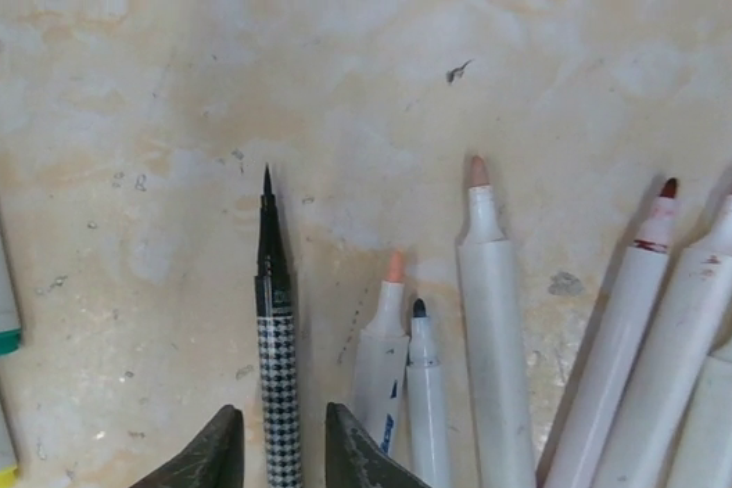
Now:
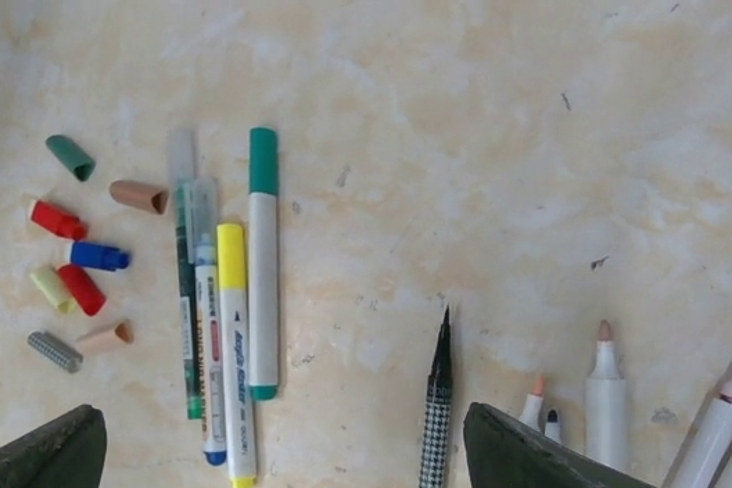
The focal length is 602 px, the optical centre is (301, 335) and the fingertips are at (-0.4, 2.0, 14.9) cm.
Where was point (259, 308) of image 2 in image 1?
out of view
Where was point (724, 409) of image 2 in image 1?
[643, 261]
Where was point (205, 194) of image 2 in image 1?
out of view
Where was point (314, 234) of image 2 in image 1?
[30, 85]
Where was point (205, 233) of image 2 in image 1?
out of view
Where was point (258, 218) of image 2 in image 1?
out of view
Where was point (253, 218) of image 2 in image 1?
out of view
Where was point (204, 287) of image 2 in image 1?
out of view
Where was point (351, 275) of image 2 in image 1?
[99, 142]
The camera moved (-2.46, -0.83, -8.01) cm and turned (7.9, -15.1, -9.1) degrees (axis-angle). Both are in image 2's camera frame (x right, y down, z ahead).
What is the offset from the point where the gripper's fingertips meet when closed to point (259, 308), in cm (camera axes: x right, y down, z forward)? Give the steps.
Same point in image 1: out of view, so can't triangulate
Depth ≈ 26.7 cm
Right of the camera = (x - centre x) * depth / focal length = (259 - 301) * 26.7 / 602 = -1.9 cm
Down from the camera = (y - centre y) * depth / focal length = (308 - 335) * 26.7 / 602 = -1.2 cm
From the fingertips = (right, down, depth) - fingertips = (-1.9, -1.2, 26.7) - (-0.4, 2.0, 14.9) = (-1.5, -3.2, 11.8) cm
Would closing now pinch that exact spot? no
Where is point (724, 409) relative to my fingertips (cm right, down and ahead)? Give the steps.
Same point in image 1: (643, 261)
Lens distortion: small
Corrected for the turn = (643, 261) rotated by (-7.9, 15.1, 9.1) degrees = (898, 419)
Shift in x = 898 - 724 = 174 px
Pixels from centre = 898 - 301 = 597 px
Depth = (focal length * move right - pixels from centre * move ahead) / shift = (602 * (-2.46) - 597 * (-8.01)) / 174 = (-1480.92 - (-4781.97)) / 174 = 3301.05 / 174 = 19.0 cm
Right of the camera ≈ 13.6 cm
Down from the camera ≈ 2.4 cm
From the fingertips = (right, down, depth) - fingertips = (13.6, 2.4, 19.0) - (-0.4, 2.0, 14.9) = (14.0, 0.4, 4.1) cm
Would closing now pinch that exact spot? no
